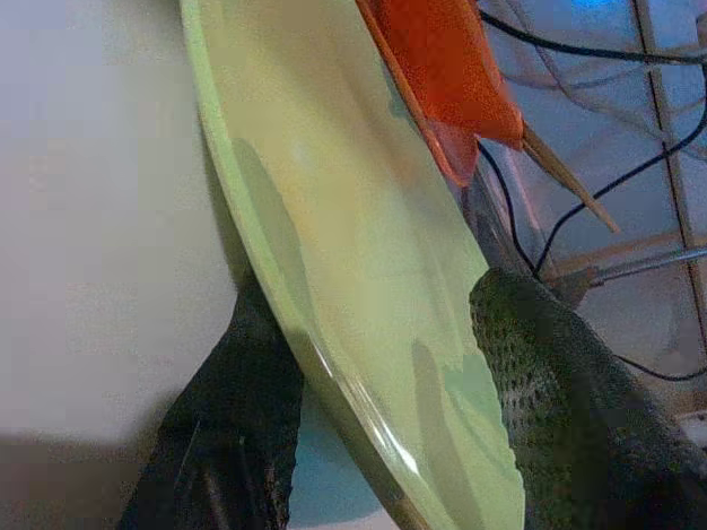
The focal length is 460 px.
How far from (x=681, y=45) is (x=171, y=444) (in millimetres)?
575

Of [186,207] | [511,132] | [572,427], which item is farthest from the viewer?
[511,132]

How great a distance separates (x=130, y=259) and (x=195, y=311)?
0.015 metres

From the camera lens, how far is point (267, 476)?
6.4cm

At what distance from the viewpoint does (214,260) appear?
0.095 meters

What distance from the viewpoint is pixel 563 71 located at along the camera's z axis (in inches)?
18.93

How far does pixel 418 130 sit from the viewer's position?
0.867 ft

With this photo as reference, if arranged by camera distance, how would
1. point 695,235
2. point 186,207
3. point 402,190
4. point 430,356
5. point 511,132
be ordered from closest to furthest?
point 186,207 < point 430,356 < point 402,190 < point 511,132 < point 695,235

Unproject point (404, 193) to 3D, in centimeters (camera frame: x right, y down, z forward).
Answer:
(2.4, -3.3, 21.3)

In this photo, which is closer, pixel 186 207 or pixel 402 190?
pixel 186 207

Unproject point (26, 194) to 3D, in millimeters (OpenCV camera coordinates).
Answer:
(-50, -11, 70)

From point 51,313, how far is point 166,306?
18 mm

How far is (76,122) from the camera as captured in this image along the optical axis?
0.079 metres

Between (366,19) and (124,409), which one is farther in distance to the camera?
(366,19)

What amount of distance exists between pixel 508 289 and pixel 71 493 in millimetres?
82

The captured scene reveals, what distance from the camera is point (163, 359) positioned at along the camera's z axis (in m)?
0.079

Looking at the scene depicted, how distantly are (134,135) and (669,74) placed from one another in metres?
0.550

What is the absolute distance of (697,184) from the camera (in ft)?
1.714

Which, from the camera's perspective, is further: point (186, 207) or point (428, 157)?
point (428, 157)

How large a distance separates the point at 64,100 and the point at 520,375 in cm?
9.2

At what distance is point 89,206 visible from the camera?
77mm

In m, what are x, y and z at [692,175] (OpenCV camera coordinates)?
(0.392, -0.103, 0.518)

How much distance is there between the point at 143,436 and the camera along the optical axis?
0.074 metres
